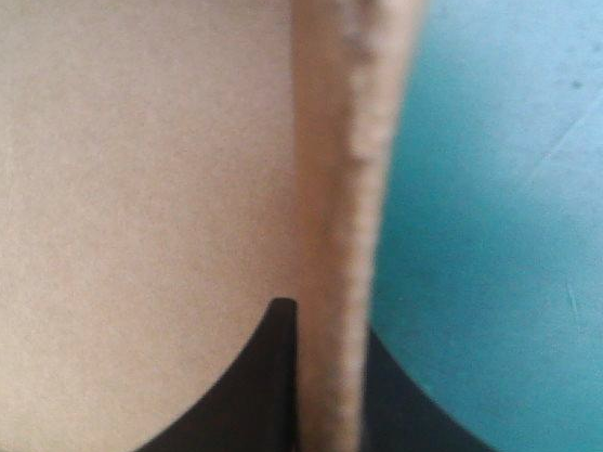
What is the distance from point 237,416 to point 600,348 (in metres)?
0.113

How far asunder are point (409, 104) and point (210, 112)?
5.3 centimetres

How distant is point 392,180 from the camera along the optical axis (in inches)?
5.67

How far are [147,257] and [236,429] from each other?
0.313ft

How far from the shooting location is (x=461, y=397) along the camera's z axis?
0.158m

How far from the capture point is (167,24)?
0.137 metres

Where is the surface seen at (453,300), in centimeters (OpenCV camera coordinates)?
(4.2, 2.1, 15.0)

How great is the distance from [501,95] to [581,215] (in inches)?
1.44

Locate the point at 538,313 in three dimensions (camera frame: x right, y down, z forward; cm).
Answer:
(6.4, 2.4, 14.6)

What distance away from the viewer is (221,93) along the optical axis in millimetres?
139

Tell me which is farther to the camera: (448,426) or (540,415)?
(540,415)

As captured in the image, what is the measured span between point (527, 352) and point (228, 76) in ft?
0.361

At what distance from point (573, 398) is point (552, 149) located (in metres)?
0.070

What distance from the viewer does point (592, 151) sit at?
0.430 ft

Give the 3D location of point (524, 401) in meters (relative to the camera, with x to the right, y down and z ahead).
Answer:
(0.063, 0.049, 0.154)

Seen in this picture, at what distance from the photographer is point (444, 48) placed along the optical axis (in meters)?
0.132

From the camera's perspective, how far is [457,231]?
14.4 cm

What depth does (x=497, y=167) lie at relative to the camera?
13.7 centimetres

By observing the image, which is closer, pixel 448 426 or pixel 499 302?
pixel 448 426

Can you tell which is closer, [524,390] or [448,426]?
[448,426]

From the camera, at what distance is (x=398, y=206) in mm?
146
